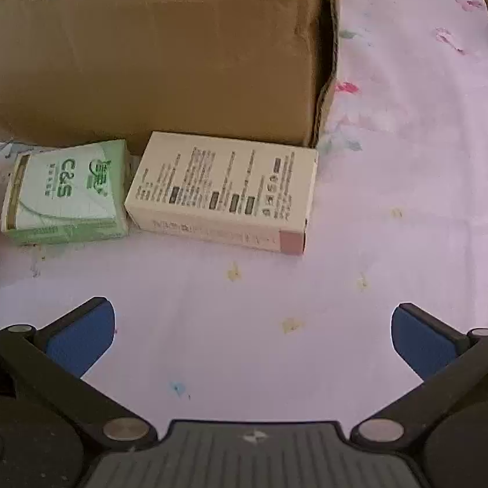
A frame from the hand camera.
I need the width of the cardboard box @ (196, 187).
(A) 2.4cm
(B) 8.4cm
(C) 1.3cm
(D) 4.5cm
(D) 4.5cm
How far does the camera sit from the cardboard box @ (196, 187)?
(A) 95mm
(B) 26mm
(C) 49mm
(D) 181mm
(D) 181mm
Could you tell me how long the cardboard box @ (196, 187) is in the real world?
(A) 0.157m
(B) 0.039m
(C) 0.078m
(C) 0.078m
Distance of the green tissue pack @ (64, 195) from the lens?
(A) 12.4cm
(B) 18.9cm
(B) 18.9cm
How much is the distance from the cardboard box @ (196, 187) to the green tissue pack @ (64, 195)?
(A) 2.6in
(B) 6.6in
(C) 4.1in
(A) 2.6in
